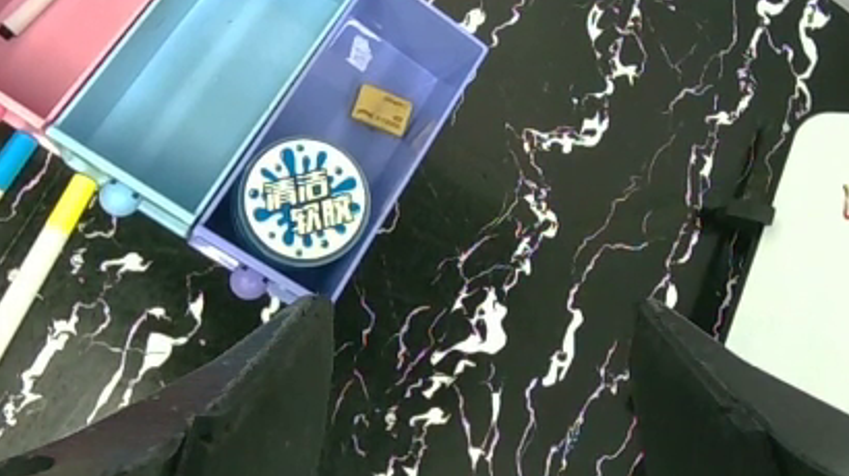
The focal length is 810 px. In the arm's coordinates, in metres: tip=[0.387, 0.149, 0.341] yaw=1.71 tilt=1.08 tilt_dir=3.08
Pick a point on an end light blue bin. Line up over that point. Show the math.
End light blue bin: pixel (160, 123)
Where the gripper would land: (275, 343)
Error right in the picture ≈ -0.067 m
Error up in the picture ≈ 0.118 m
Picture right, in the arm's axes = (cos(yaw), sin(yaw)) = (cos(1.71), sin(1.71)) = (-0.139, 0.990)
Picture up, in the arm's axes = (-sin(yaw), cos(yaw)) = (-0.990, -0.139)
Move = error right × picture right + error up × picture up = -0.067 × (-0.139, 0.990) + 0.118 × (-0.990, -0.139) = (-0.108, -0.083) m
Goal = tip + move = (0.387, 0.149) + (-0.108, -0.083) = (0.279, 0.066) m
Distance to move = √((-0.108)² + (-0.083)²) = 0.136 m
Lined up to begin with (within 0.02 m)? 0.136 ≥ 0.02, so no
